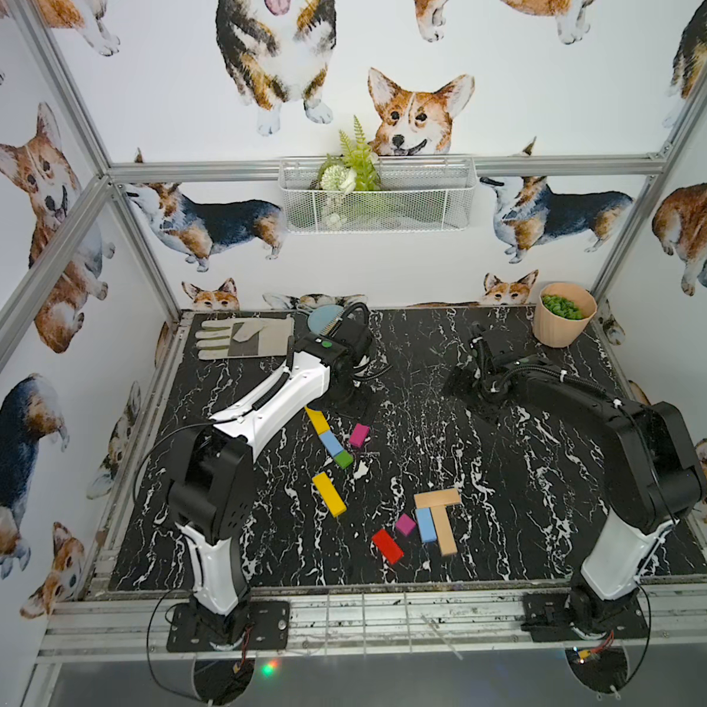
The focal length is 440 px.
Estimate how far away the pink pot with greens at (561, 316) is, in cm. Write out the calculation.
Opposite edges: (535, 308), (587, 323)
Physical size ~ 12.5 cm
Size in pixels = sqrt((587 - 535)**2 + (323 - 308)**2) = 54 px
Depth = focal length * physical size / size in pixels = 440 * 12.5 / 54 = 101.9 cm
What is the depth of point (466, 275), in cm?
121.0
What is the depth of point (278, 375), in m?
0.593
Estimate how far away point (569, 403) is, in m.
0.594
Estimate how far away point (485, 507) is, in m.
0.888
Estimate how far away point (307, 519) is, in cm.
87.5
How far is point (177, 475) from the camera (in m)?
0.502
